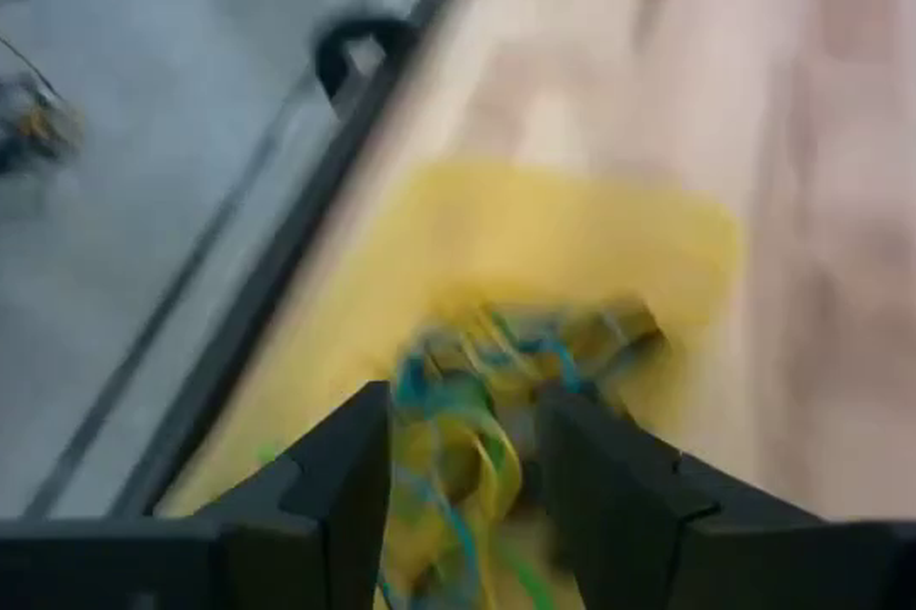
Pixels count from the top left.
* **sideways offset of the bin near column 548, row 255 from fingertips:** right by 4 centimetres
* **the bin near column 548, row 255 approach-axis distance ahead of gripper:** 12 centimetres
